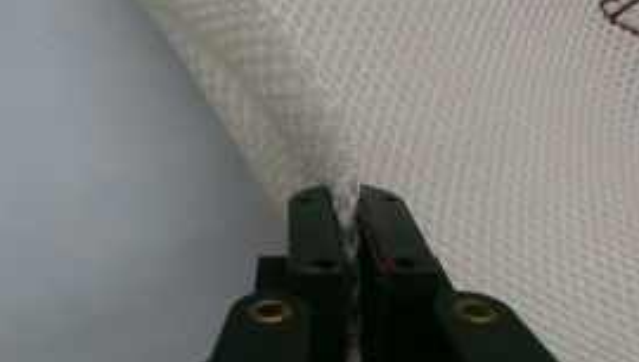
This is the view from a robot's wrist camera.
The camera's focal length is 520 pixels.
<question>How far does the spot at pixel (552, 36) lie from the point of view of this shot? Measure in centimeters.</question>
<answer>20.7 cm.</answer>
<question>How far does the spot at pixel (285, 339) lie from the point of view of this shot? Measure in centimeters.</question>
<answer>6.5 cm.</answer>
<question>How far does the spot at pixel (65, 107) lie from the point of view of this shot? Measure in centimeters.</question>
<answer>15.4 cm.</answer>
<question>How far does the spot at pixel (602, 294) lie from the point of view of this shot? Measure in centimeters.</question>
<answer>16.1 cm.</answer>
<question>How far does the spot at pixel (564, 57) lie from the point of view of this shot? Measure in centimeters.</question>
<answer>20.5 cm.</answer>
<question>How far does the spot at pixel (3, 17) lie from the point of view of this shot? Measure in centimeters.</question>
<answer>16.7 cm.</answer>
